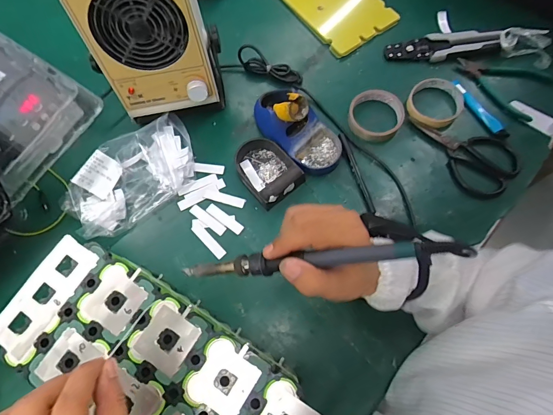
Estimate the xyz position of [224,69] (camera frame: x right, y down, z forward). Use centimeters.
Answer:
(-8.7, -23.4, 60.5)

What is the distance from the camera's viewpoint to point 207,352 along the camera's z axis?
1.125 feet

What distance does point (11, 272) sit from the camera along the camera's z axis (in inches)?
20.93

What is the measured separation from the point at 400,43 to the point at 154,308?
0.562 m

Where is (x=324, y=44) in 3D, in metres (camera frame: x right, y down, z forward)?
(0.083, -0.285, 0.623)

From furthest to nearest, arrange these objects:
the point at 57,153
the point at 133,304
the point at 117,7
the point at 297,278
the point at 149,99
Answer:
the point at 149,99 > the point at 57,153 > the point at 117,7 > the point at 133,304 > the point at 297,278

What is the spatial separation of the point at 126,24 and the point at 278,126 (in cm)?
23.0

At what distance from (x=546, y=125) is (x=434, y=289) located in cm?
38.5

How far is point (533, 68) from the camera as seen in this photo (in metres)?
0.605

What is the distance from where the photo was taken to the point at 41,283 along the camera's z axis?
37.6 centimetres

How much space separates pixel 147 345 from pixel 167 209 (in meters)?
0.240

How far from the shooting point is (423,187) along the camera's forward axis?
0.534 meters

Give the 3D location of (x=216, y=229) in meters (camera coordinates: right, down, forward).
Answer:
(-0.088, 0.032, 0.527)

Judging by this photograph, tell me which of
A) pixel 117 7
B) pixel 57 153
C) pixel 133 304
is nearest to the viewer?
pixel 133 304

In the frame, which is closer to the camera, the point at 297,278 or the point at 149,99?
the point at 297,278

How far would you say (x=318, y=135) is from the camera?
55.8cm

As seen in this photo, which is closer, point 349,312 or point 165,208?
point 349,312

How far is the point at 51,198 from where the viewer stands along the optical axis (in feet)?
1.828

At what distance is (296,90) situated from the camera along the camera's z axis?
1.964ft

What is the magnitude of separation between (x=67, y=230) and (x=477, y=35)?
0.725 metres

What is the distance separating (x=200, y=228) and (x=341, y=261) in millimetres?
292

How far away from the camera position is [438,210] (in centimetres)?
52.1
